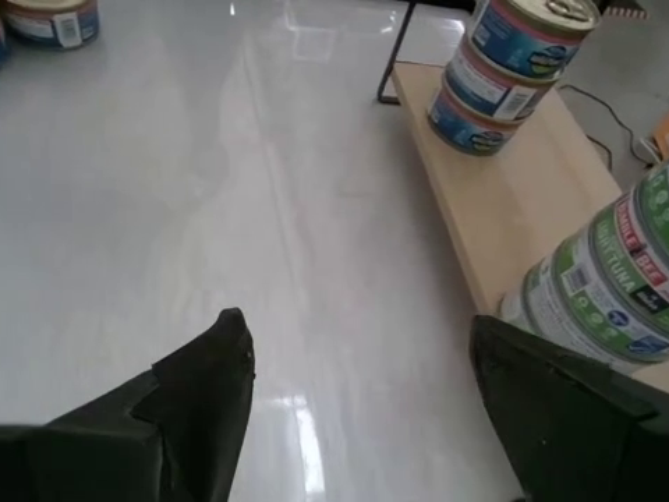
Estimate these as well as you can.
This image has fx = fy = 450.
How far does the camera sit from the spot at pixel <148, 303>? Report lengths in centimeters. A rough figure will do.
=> Around 31 centimeters
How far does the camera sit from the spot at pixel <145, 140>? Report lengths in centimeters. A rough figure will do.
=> Around 39 centimeters
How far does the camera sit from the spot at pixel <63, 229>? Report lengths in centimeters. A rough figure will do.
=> Around 32 centimeters
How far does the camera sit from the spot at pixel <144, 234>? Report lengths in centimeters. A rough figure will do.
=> Around 34 centimeters
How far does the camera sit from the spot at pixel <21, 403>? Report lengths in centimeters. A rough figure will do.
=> Around 26 centimeters
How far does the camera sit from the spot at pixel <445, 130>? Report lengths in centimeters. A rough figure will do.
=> Around 40 centimeters
